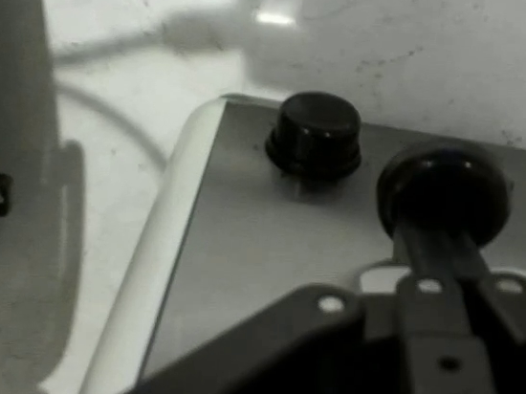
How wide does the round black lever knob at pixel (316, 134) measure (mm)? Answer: 26
